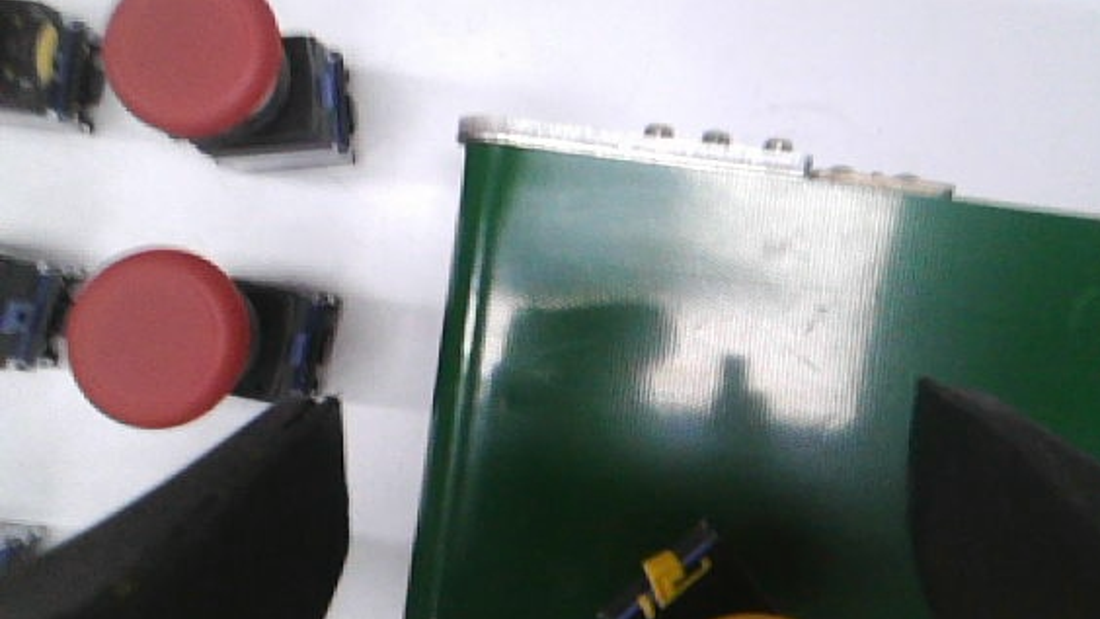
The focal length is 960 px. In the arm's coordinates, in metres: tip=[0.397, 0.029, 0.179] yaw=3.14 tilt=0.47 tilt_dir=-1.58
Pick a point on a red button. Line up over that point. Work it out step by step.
Red button: pixel (158, 332)
Spot straight below the gripper: (609, 439)
Offset right in the image ≈ -0.097 m
Offset up in the image ≈ 0.021 m
Image right, in the arm's axes = (cos(yaw), sin(yaw)) = (cos(3.14), sin(3.14)) = (-1.000, 0.002)
Image up, in the arm's axes = (-sin(yaw), cos(yaw)) = (-0.002, -1.000)
Move = offset right · image right + offset up · image up = -0.097 · (-1.000, 0.002) + 0.021 · (-0.002, -1.000) = (0.097, -0.021) m
Target = tip + move = (0.397, 0.029) + (0.097, -0.021) = (0.494, 0.008) m
Length of the move = √(0.097² + (-0.021)²) = 0.099 m
Lined up to begin with (within 0.02 m)? 0.099 ≥ 0.02, so no
